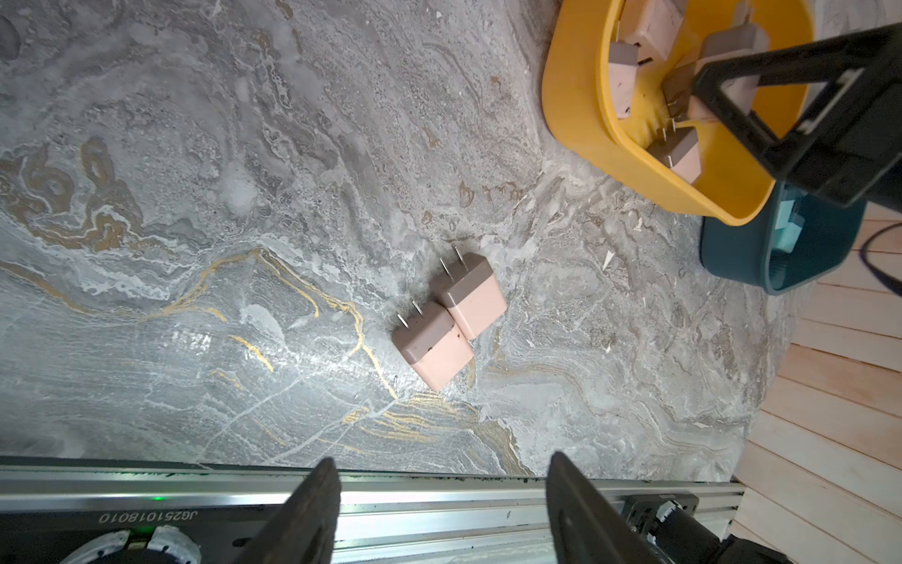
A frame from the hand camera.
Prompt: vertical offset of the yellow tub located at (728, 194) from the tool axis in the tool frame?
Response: 31mm up.

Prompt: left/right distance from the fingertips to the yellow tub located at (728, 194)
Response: 255mm right.

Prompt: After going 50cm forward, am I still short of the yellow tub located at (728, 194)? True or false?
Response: False.

